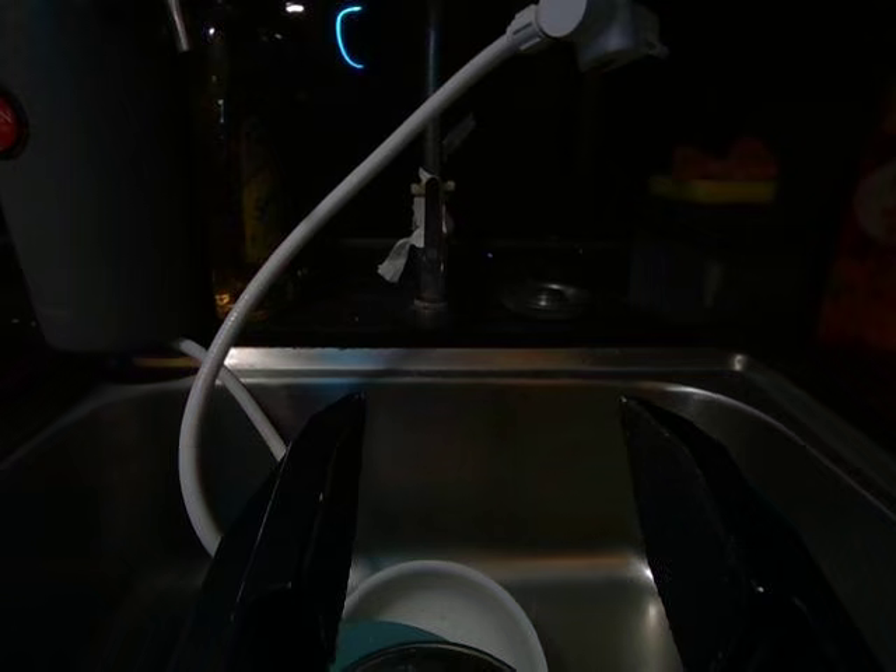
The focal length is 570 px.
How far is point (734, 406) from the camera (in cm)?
41.9
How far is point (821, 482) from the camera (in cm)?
35.2
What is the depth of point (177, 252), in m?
0.412
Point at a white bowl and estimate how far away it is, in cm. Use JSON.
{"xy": [450, 601], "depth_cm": 39.4}
